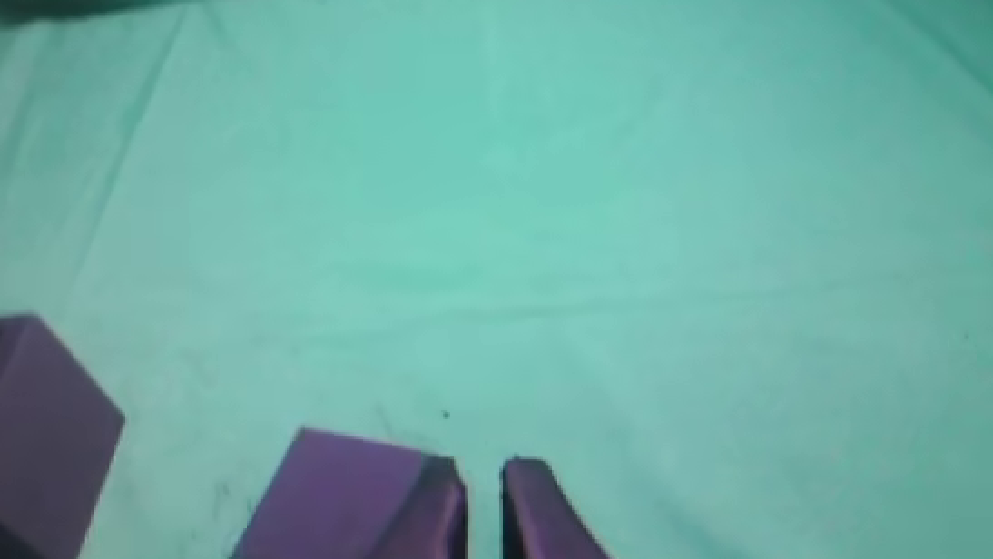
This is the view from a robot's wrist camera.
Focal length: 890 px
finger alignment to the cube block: 47 millimeters to the left, 128 millimeters down
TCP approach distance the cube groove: 182 millimeters
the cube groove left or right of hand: left
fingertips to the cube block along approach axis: 142 millimeters
